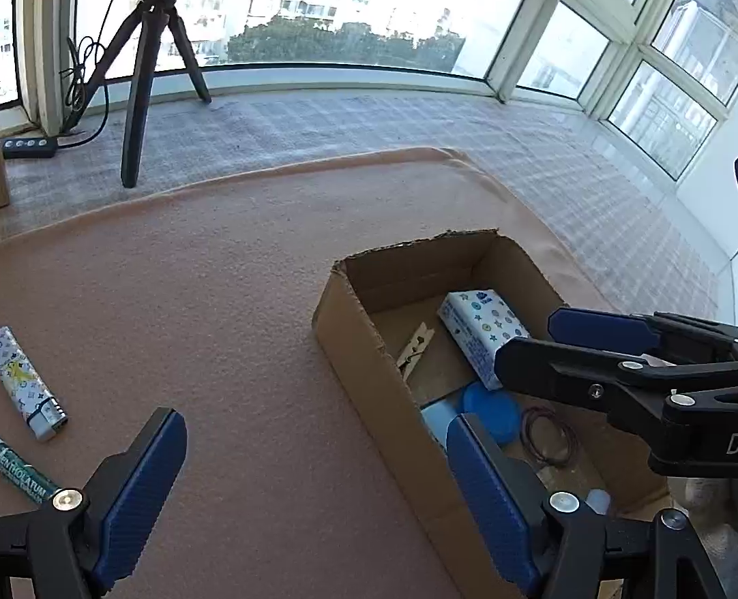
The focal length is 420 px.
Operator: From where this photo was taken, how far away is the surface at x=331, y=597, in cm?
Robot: 18.0
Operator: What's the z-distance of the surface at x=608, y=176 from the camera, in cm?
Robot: 84.8
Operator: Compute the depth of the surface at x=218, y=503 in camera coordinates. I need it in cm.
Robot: 19.3
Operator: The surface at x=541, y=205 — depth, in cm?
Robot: 56.3
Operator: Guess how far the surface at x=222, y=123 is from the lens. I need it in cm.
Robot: 42.4
